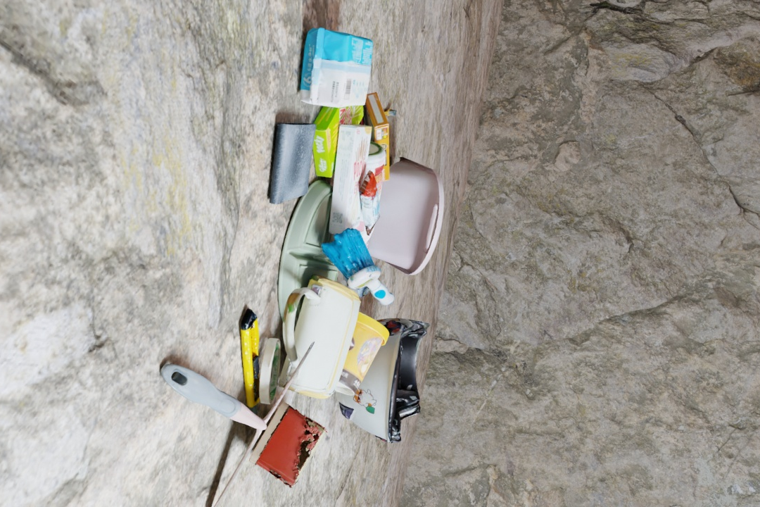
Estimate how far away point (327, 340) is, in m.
0.855
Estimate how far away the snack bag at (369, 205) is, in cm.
98.5
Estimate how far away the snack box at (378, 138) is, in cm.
109.2
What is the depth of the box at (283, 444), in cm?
86.1
